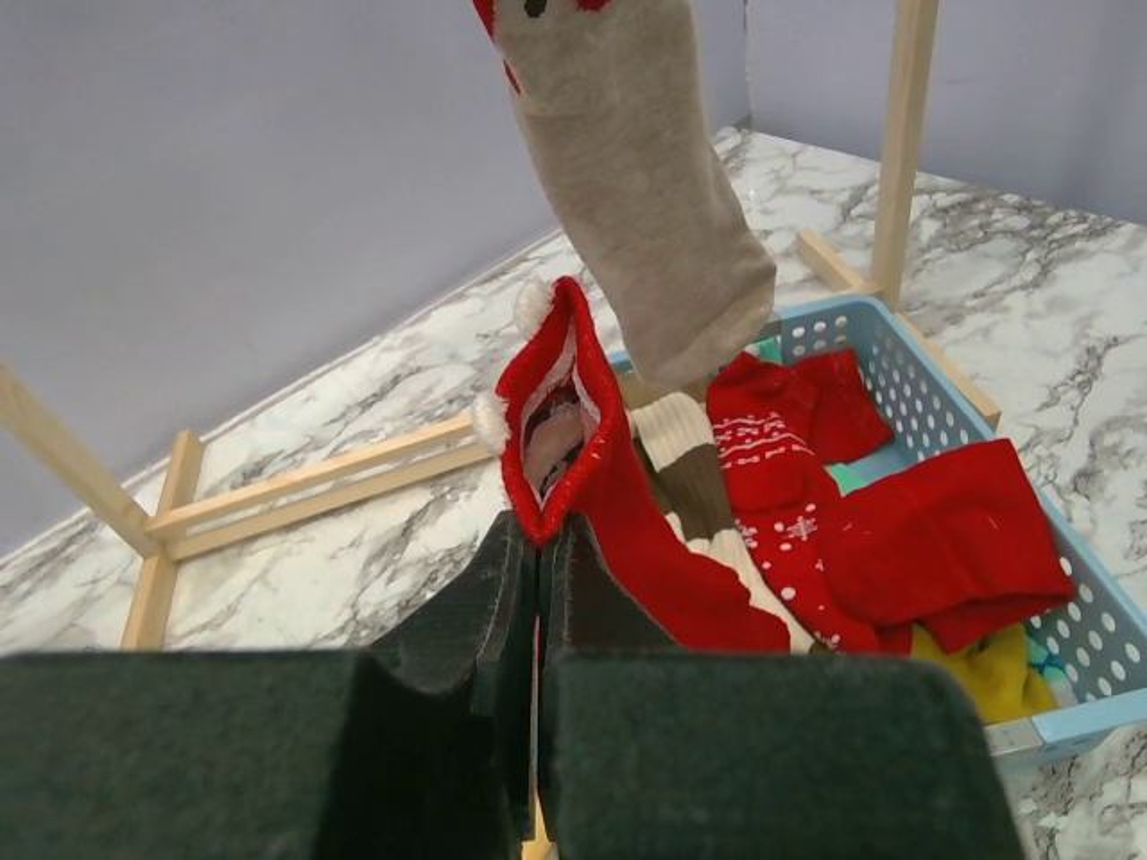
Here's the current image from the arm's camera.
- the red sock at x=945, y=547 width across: 102 mm.
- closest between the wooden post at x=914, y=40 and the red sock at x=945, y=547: The red sock.
